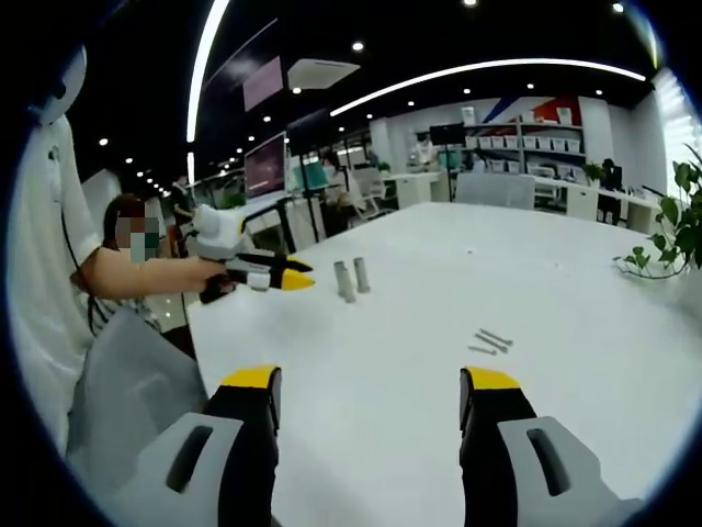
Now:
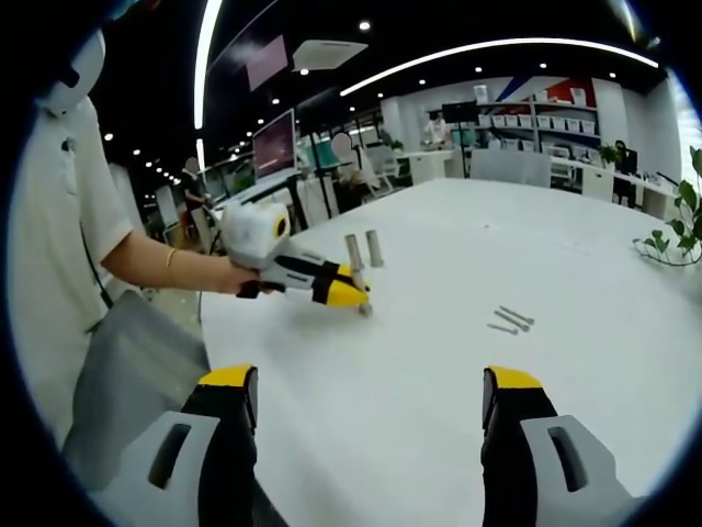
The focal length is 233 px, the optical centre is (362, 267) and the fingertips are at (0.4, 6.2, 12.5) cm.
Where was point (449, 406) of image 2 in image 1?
[430, 420]
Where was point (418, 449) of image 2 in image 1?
[403, 458]
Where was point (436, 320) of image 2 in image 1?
[418, 342]
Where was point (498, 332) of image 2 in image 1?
[478, 353]
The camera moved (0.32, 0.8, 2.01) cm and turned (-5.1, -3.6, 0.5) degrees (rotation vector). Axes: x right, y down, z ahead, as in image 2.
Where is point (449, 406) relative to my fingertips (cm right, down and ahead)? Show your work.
In image 1: (430, 420)
Lens distortion: too large to triangulate
Estimated depth ≈ 16.9 cm
Right of the camera ≈ 7.6 cm
Down from the camera ≈ 12.3 cm
Offset = (right, down, depth) - fingertips = (7.6, 12.3, 16.9) - (0.4, 6.2, 12.5) = (7.2, 6.1, 4.4) cm
Would closing now pinch that exact spot? no
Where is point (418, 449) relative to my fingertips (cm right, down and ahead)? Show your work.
In image 1: (403, 458)
Lens distortion: too large to triangulate
Estimated depth ≈ 14.0 cm
Right of the camera ≈ 4.4 cm
Down from the camera ≈ 14.5 cm
Offset = (right, down, depth) - fingertips = (4.4, 14.5, 14.0) - (0.4, 6.2, 12.5) = (4.0, 8.3, 1.5) cm
Would closing now pinch that exact spot? no
